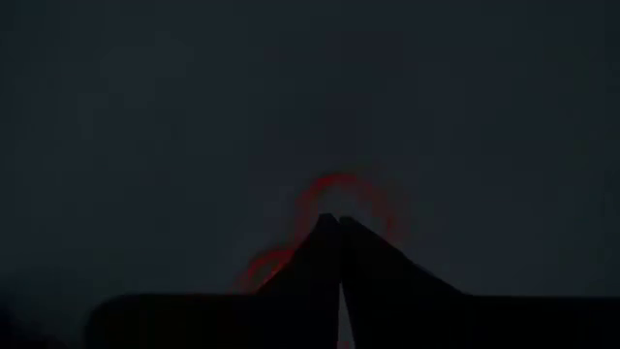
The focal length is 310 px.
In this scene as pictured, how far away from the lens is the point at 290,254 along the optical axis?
6.05 inches

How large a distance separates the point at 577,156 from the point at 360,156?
10.2 cm

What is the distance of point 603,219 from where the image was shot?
0.155m

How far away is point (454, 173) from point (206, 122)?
113 millimetres

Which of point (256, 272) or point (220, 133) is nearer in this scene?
point (220, 133)

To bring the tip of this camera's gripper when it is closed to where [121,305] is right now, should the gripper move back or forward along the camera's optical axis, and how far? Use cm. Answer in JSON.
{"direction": "back", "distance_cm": 7.4}

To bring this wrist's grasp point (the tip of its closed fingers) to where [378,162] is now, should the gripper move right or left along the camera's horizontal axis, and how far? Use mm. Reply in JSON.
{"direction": "right", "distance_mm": 20}

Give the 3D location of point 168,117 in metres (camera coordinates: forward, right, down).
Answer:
(0.132, -0.061, -0.025)

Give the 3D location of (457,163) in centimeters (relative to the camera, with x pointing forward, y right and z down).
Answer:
(14.3, 6.7, -0.6)

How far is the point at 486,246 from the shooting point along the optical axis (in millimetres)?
157

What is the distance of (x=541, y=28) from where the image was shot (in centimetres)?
12.7

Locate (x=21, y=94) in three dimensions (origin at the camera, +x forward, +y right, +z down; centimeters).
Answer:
(12.7, -11.9, -3.4)

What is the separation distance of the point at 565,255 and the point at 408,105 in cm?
11.7

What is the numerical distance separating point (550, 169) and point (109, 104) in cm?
19.9

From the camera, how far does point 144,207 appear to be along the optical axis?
5.66 inches

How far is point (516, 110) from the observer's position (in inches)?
5.39

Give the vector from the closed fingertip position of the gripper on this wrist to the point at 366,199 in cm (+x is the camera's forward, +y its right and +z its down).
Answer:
(3.7, 1.5, -0.9)

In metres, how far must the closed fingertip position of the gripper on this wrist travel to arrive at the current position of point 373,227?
0.046

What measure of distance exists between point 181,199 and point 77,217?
50 mm

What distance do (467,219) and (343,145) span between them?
72 millimetres

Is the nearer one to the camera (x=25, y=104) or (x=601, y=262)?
(x=25, y=104)

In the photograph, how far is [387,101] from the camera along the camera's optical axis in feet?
0.439

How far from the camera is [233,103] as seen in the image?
0.431ft

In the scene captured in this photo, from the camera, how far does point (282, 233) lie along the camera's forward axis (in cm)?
15.0
